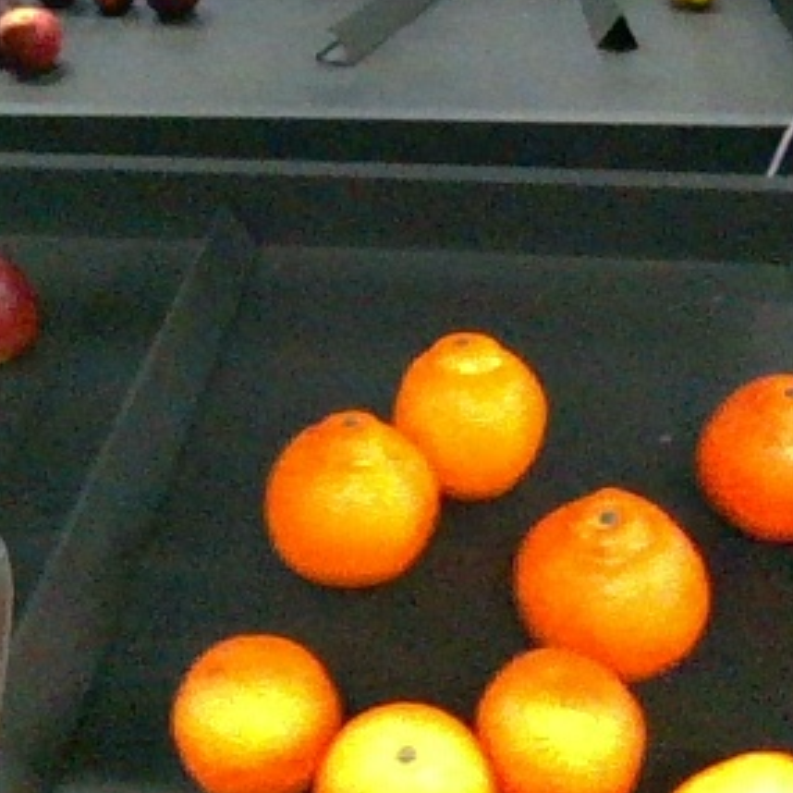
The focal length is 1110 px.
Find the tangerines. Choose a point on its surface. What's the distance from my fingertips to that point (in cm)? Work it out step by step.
Where the fingertips would meet: pixel (459, 577), depth ≈ 10.0 cm
Tangerines: pixel (608, 580), depth ≈ 54.0 cm
Ahead = object depth - fingertip depth = 54.0 - 10.0 = 44.0 cm
Right of the fingertips ≈ 10.8 cm
Down from the fingertips ≈ 10.0 cm
Distance = √(ahead² + right² + down²) = √(44.0² + 10.8² + 10.0²) = 46.4 cm
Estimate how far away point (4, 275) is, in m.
0.820
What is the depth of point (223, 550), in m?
0.658
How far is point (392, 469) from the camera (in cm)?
60.8
